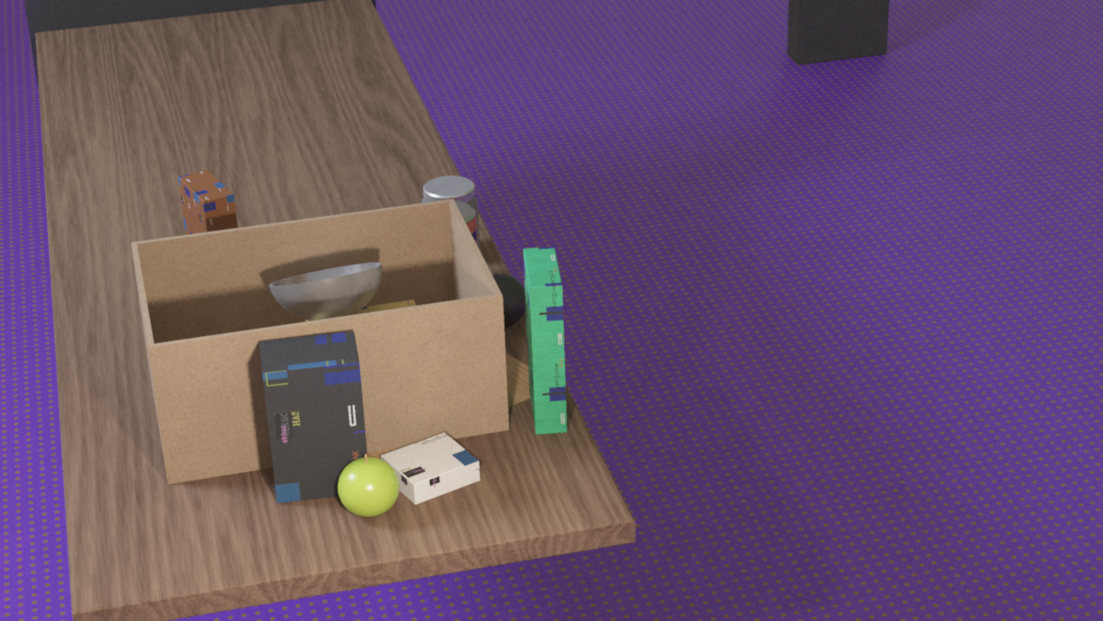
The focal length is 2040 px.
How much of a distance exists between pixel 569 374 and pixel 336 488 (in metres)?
1.684

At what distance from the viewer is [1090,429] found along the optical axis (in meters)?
3.610

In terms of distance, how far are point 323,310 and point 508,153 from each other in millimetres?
2490

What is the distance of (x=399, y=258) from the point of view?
2.443 m

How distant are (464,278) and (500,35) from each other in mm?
3127

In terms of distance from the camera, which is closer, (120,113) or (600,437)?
(120,113)

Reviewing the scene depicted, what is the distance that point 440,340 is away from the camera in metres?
2.215

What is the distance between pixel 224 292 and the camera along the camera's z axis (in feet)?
7.894

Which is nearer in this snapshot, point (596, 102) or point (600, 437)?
point (600, 437)

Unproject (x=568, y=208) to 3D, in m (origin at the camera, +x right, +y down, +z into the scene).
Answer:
(0.037, -0.224, 4.481)

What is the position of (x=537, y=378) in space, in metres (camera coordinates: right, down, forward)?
(-0.015, 0.075, 2.244)

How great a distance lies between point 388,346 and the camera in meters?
2.202

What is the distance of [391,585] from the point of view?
3.261 m

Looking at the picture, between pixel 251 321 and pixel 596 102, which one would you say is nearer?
pixel 251 321

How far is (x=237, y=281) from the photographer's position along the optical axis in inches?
94.64

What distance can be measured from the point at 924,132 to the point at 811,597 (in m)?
1.874

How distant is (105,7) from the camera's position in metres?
3.489
